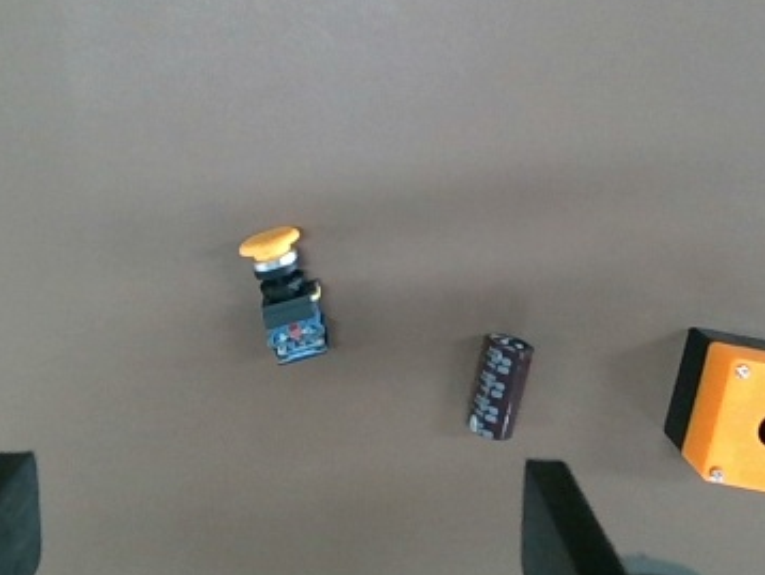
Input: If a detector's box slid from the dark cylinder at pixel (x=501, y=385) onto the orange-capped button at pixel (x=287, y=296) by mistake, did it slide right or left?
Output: Left
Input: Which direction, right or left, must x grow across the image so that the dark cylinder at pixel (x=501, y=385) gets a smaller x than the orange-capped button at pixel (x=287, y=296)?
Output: Left
